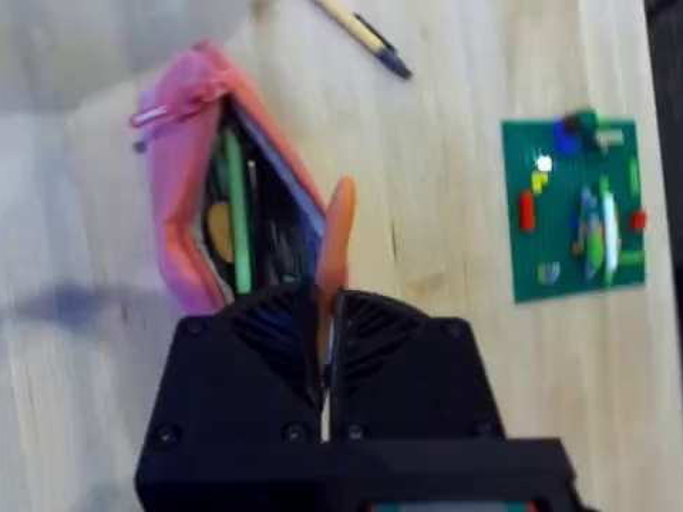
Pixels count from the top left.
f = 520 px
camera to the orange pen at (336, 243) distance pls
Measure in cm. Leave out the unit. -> 19.2
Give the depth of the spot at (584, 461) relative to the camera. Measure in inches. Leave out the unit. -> 20.0
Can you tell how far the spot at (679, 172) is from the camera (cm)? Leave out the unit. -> 187.7
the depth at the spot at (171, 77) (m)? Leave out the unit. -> 0.325
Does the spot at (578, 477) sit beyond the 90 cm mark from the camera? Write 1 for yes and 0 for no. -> 0
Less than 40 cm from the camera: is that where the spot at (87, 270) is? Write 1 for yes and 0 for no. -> 1
